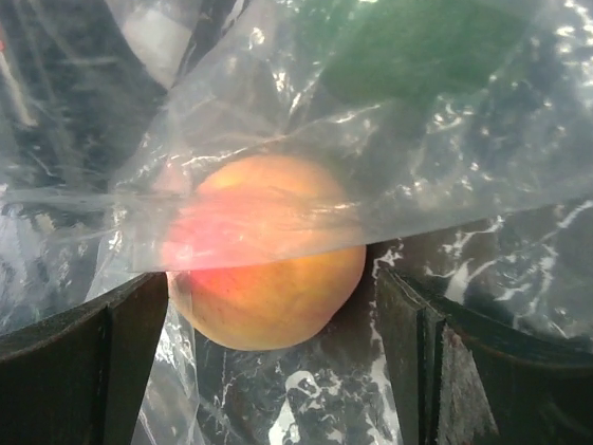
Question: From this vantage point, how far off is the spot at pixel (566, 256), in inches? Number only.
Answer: 5.0

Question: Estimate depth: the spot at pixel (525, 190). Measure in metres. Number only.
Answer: 0.137

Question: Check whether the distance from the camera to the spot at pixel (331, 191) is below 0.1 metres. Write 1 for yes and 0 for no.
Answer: 0

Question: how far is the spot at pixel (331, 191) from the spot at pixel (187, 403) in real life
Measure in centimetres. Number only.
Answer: 17.8

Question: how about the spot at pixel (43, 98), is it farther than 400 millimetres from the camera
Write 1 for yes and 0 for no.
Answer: 0

